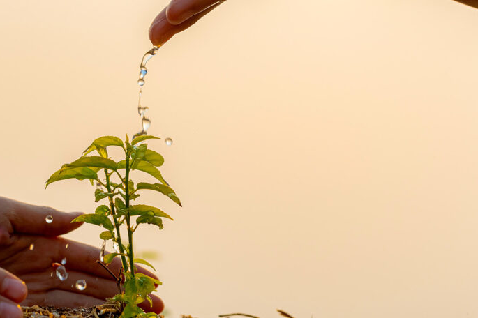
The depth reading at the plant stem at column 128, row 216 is 53.1 cm.
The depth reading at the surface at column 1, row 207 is 62.8 cm.
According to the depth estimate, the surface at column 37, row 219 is 63.3 cm from the camera.
